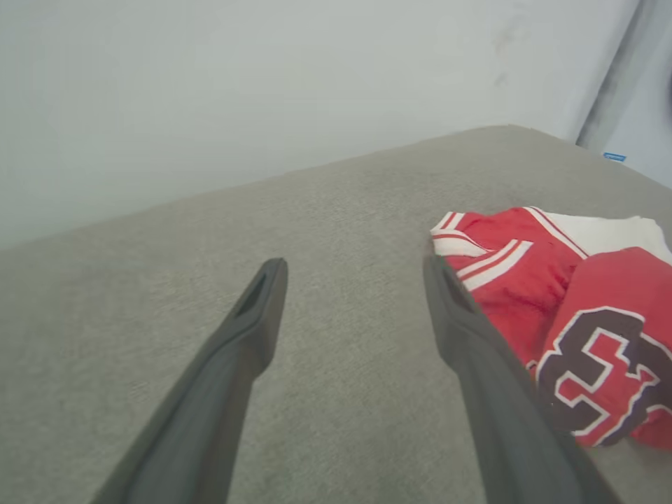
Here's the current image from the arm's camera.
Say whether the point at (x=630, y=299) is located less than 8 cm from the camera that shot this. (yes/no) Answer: No
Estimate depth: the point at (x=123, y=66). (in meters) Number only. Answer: 0.423
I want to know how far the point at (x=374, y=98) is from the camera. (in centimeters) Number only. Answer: 60.3
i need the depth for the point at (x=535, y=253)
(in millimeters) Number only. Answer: 249
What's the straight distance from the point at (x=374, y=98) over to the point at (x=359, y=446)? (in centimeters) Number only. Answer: 56.5
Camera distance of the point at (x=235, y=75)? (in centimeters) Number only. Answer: 48.3
